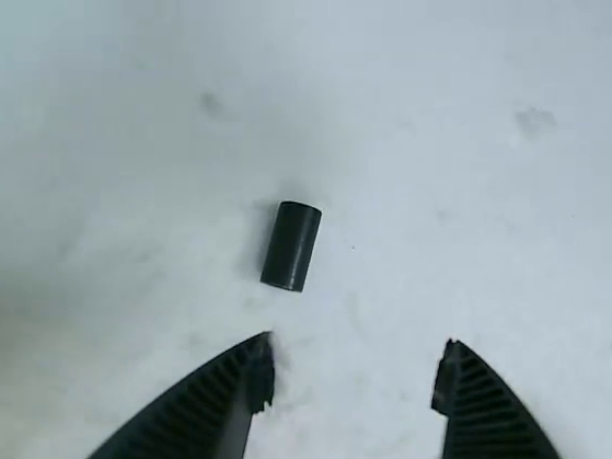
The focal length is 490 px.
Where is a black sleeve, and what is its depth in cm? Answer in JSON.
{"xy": [291, 247], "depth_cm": 18.7}
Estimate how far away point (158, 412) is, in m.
0.099
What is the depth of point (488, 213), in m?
0.226
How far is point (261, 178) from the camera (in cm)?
20.3
